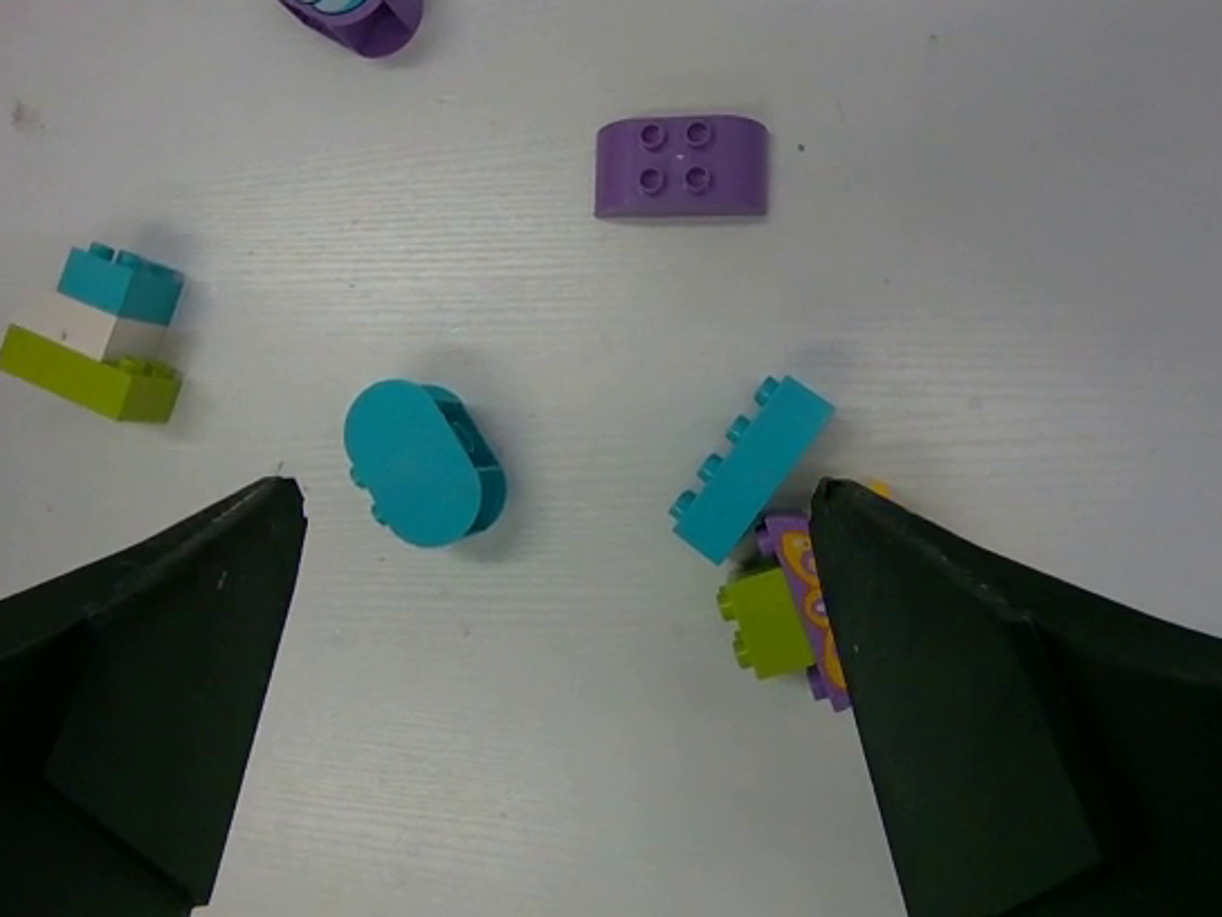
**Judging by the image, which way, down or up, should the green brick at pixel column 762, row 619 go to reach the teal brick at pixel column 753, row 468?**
Up

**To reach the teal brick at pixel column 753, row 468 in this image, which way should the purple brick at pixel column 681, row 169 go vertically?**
Down

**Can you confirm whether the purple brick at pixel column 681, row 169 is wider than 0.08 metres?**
Nope

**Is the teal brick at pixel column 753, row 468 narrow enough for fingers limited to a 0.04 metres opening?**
Yep

